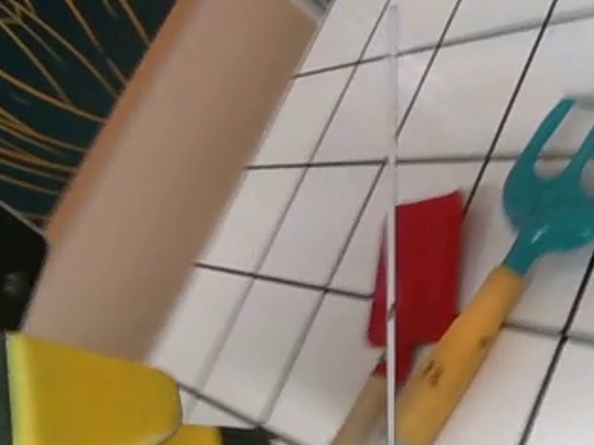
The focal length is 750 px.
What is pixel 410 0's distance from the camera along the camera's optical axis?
2.032ft

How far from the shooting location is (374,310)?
437mm

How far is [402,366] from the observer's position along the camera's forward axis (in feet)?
1.295

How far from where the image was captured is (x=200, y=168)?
2.469 ft

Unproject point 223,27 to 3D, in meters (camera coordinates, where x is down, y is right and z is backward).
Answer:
(-0.192, -0.071, -0.767)

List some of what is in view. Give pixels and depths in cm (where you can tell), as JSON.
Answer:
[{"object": "thin card", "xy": [391, 295]}, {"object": "teal garden fork", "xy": [564, 198], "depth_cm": 34.7}]

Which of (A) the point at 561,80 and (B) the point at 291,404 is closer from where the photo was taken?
(A) the point at 561,80

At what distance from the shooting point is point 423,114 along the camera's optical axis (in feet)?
1.700

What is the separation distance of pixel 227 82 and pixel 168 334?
26.8cm

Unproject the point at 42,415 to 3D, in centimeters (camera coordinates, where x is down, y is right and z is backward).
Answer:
(4.2, -5.5, -16.4)

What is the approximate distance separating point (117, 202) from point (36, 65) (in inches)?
5.32

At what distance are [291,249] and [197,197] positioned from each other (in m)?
0.213

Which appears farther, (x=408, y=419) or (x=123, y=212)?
(x=123, y=212)

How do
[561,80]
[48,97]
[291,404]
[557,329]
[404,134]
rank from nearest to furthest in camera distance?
[557,329], [561,80], [291,404], [404,134], [48,97]

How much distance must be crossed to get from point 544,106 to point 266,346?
0.804 ft

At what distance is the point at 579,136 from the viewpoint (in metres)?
0.386

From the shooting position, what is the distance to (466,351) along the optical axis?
0.349 m

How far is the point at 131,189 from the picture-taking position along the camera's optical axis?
718mm
